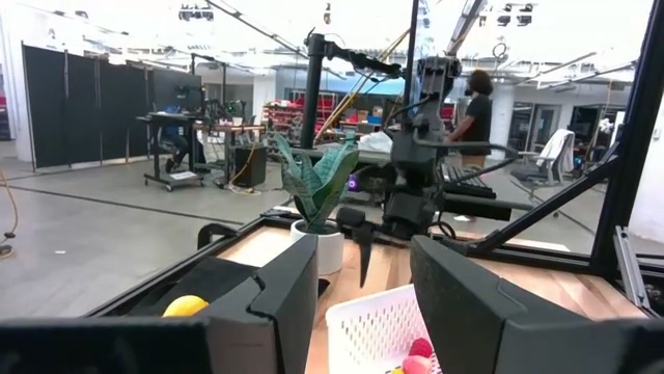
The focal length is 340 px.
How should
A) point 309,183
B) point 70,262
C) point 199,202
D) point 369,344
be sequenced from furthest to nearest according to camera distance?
point 199,202 > point 70,262 > point 309,183 > point 369,344

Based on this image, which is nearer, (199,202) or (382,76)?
(382,76)

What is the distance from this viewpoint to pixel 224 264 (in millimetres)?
578

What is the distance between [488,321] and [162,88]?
4917mm

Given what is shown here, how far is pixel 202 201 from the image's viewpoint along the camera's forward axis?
3.802 meters

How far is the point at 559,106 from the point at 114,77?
20.559ft

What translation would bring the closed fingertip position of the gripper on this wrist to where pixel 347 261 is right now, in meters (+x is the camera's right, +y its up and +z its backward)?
(0.014, -0.122, -0.564)

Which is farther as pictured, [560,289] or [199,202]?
[199,202]

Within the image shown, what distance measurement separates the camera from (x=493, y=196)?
40.96 inches

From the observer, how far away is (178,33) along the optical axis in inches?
202.85

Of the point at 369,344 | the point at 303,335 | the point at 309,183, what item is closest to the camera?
the point at 303,335

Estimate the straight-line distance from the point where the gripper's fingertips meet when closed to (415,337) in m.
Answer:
0.355

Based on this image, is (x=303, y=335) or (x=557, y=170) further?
(x=557, y=170)

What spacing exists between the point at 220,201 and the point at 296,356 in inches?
157.07

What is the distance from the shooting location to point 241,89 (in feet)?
17.614

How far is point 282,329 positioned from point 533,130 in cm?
554.4

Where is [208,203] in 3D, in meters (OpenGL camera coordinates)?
(-1.409, -0.139, -3.724)

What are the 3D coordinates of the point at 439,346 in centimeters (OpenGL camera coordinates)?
(2.6, -3.9, -8.3)

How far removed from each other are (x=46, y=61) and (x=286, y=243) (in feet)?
16.553

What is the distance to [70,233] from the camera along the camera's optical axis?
9.079 feet

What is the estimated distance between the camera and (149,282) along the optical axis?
1.652 feet

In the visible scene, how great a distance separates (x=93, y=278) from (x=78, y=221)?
1.227 m

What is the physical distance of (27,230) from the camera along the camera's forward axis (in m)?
2.758

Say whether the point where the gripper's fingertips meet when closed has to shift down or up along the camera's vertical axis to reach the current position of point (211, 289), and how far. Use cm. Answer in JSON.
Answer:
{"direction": "down", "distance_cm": 12.9}

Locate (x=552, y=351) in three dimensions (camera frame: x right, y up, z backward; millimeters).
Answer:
(30, -22, -46)

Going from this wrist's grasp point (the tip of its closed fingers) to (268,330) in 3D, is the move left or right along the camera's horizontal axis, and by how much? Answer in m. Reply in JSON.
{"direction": "left", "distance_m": 0.021}

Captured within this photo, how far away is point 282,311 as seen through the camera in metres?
0.062
